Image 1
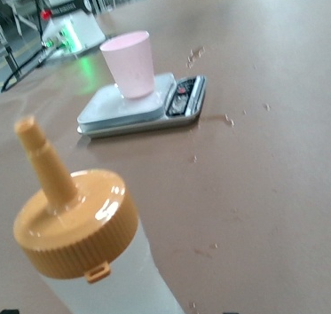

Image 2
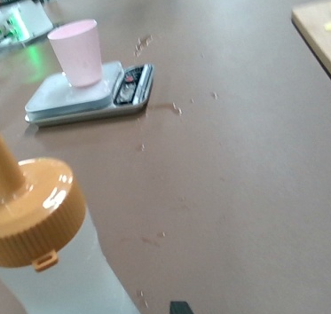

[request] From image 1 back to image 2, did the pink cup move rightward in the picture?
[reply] no
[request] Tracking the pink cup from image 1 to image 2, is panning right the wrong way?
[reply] yes
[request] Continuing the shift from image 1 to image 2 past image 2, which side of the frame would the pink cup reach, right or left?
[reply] left
